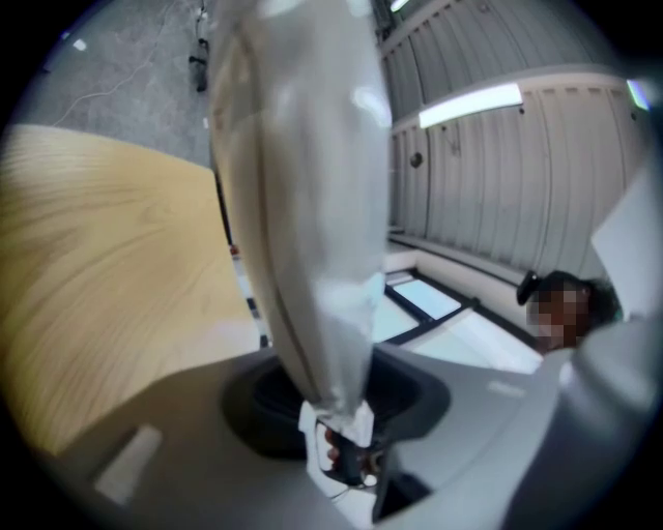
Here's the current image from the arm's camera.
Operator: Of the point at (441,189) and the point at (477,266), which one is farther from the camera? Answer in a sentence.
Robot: Of the point at (477,266) and the point at (441,189), the more remote from the camera is the point at (441,189).
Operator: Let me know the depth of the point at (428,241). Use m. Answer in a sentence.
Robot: The camera is separated from the point at (428,241) by 2.0 m.
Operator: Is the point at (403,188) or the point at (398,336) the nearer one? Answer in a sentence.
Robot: From the camera's viewpoint, the closer of the point at (403,188) and the point at (398,336) is the point at (398,336).
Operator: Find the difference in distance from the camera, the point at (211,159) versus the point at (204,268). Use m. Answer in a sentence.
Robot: The distance from the camera to the point at (211,159) exceeds that to the point at (204,268) by 1.3 m.
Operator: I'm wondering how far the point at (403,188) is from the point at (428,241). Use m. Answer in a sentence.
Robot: The real-world distance between the point at (428,241) and the point at (403,188) is approximately 1.1 m.
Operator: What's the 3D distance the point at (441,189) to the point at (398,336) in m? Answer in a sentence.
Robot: Measured point to point, the point at (441,189) and the point at (398,336) are 1.9 m apart.
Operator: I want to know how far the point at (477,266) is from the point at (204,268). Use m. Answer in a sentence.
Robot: Between the point at (477,266) and the point at (204,268), the distance is 2.1 m.
